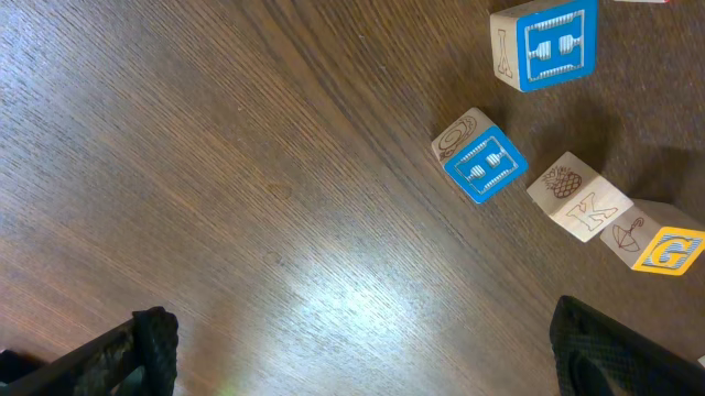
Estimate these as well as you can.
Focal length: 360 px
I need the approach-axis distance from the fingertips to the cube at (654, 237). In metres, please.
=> 0.088 metres.
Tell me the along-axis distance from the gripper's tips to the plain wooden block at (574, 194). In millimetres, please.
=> 88 millimetres.
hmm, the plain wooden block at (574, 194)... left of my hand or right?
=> Right.
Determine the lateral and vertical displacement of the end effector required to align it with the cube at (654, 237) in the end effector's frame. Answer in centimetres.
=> Right by 15.9 centimetres; down by 2.8 centimetres.
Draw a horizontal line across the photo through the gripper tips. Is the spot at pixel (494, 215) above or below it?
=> Above.
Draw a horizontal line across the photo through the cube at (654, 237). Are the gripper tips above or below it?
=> Below.
